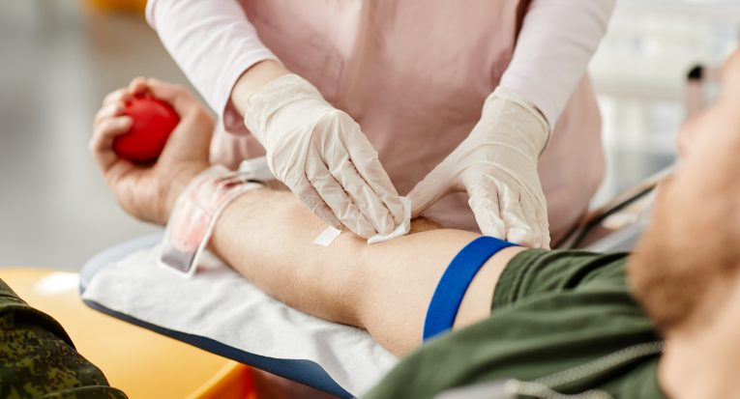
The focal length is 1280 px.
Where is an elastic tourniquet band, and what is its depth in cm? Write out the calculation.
Pixel: (458, 283)
Opposite edges: (424, 339), (489, 237)
Size in the image = sqrt((489 - 424)^2 + (339 - 237)^2) = 121 px
Physical size: about 9.4 cm
Depth = focal length * physical size / size in the image = 1280 * 9.4 / 121 = 99.4 cm
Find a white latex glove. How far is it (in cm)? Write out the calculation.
Pixel: (323, 157)
Opposite edges: (259, 88), (391, 231)
Size in the image = sqrt((391 - 259)^2 + (231 - 88)^2) = 195 px
Physical size: about 16.6 cm
Depth = focal length * physical size / size in the image = 1280 * 16.6 / 195 = 109.0 cm
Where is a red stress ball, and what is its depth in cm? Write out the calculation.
Pixel: (146, 129)
Opposite edges: (130, 159), (161, 100)
Size in the image = sqrt((161 - 130)^2 + (159 - 100)^2) = 67 px
Physical size: about 7.0 cm
Depth = focal length * physical size / size in the image = 1280 * 7.0 / 67 = 133.7 cm
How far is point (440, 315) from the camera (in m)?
0.989
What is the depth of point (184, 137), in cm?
134.0
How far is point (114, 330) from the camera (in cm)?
124.0
